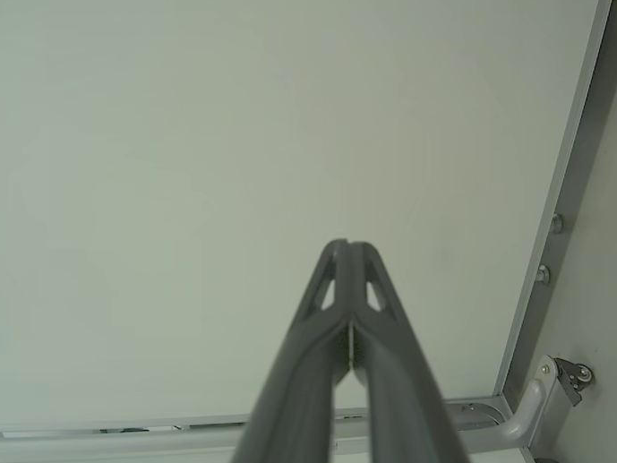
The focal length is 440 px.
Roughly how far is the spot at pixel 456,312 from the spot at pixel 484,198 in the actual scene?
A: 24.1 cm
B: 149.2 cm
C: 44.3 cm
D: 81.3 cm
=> A
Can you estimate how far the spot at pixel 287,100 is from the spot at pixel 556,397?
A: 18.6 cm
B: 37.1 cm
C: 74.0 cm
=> C
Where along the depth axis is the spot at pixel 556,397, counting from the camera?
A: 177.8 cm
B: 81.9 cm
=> B
